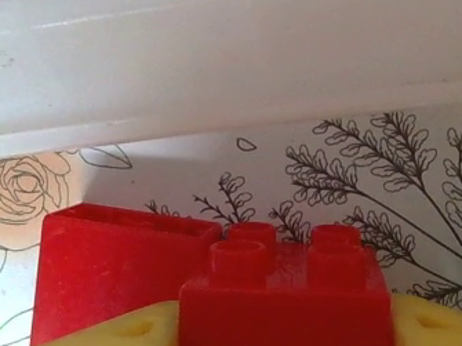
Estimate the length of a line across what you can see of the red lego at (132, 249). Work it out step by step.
Physical size: about 3.5 cm
Edges: (37, 281), (212, 223)
Size in the image = sqrt((212 - 37)^2 + (281 - 223)^2) = 184 px
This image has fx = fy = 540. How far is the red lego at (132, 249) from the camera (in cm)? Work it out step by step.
Depth = focal length * physical size / size in the image = 540 * 3.5 / 184 = 10.3 cm
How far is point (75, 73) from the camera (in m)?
0.08
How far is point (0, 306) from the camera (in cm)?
11.8
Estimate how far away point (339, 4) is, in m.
0.07
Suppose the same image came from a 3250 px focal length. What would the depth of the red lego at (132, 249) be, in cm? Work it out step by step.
Depth = focal length * physical size / size in the image = 3250 * 3.5 / 184 = 61.8 cm
